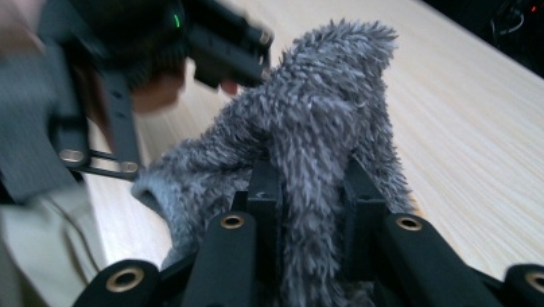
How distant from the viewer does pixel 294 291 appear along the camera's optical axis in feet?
0.25

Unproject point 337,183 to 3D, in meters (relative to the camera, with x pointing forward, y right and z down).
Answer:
(0.081, 0.018, 0.008)

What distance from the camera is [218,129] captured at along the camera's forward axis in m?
0.10

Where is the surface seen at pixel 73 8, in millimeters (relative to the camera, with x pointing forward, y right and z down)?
(127, -87, -63)

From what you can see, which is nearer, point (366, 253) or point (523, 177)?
point (366, 253)

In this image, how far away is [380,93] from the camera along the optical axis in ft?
0.29

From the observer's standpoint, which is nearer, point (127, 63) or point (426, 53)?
point (127, 63)

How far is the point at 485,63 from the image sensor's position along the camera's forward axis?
1.451ft

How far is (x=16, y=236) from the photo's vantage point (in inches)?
11.51

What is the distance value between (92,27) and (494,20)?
1909 mm

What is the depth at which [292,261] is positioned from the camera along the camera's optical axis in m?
0.08

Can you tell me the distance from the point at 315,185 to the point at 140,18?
0.12 metres

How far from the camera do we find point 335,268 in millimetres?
77

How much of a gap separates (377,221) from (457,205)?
0.25 meters

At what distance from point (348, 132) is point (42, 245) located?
339 millimetres

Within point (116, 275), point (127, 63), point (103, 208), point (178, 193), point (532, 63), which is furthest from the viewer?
point (532, 63)

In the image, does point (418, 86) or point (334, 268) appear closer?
point (334, 268)

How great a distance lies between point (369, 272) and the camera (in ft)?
0.24

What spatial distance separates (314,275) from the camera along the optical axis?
0.07 metres

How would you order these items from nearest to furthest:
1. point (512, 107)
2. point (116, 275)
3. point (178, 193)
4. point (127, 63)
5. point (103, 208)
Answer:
point (116, 275) → point (178, 193) → point (127, 63) → point (103, 208) → point (512, 107)

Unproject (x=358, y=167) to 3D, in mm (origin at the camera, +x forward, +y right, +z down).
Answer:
(87, 26, 4)

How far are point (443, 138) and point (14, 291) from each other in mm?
458

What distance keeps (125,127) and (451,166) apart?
1.009ft
